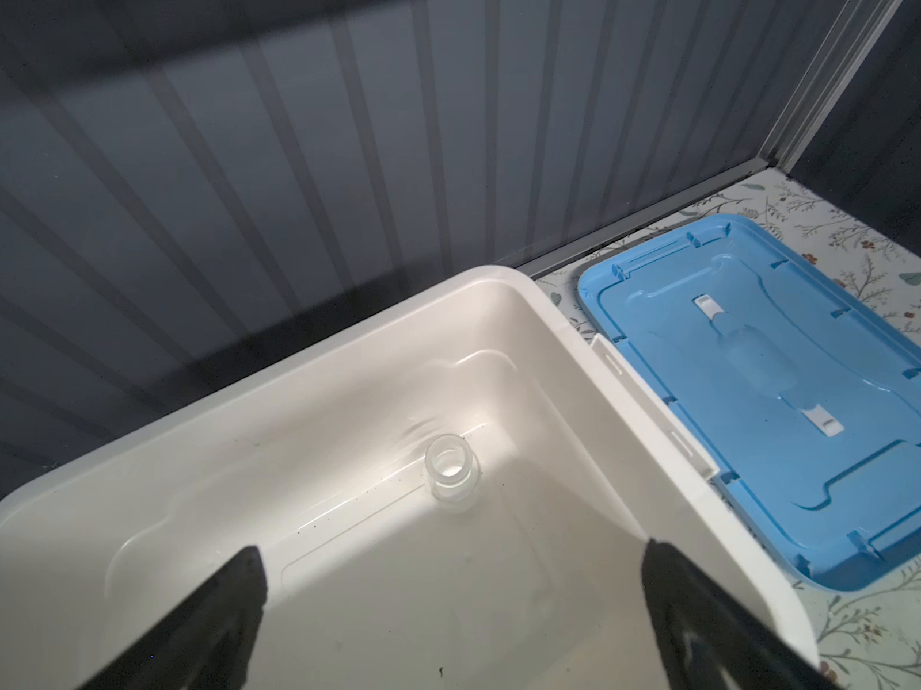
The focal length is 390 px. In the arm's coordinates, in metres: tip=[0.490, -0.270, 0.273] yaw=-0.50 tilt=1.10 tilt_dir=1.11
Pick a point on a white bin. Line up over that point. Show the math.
White bin: at (497, 593)
Spot straight below the gripper: (480, 622)
Offset right in the picture ~ 0.014 m
Offset up in the picture ~ 0.018 m
Picture right, in the arm's axes = (cos(yaw), sin(yaw)) = (cos(-0.50), sin(-0.50)) = (0.878, -0.479)
Picture up, in the arm's axes = (-sin(yaw), cos(yaw)) = (0.479, 0.878)
Move = offset right * picture right + offset up * picture up = 0.014 * (0.878, -0.479) + 0.018 * (0.479, 0.878) = (0.021, 0.009) m
New position = tip + move = (0.490, -0.270) + (0.021, 0.009) = (0.511, -0.261) m
Distance to move = sqrt(0.021**2 + 0.009**2) = 0.023 m
Lined up before the move (within 0.02 m)? 0.023 >= 0.02, so no
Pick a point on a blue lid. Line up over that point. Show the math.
Blue lid: at (854, 444)
Spot straight below the gripper: (480, 622)
Offset right in the picture ~ 0.332 m
Offset up in the picture ~ 0.115 m
Picture right, in the arm's axes = (cos(yaw), sin(yaw)) = (cos(-0.50), sin(-0.50)) = (0.878, -0.479)
Picture up, in the arm's axes = (-sin(yaw), cos(yaw)) = (0.479, 0.878)
Move = offset right * picture right + offset up * picture up = 0.332 * (0.878, -0.479) + 0.115 * (0.479, 0.878) = (0.347, -0.058) m
New position = tip + move = (0.490, -0.270) + (0.347, -0.058) = (0.837, -0.328) m
Distance to move = sqrt(0.347**2 + (-0.058)**2) = 0.352 m
Lined up before the move (within 0.02 m)? 0.352 >= 0.02, so no
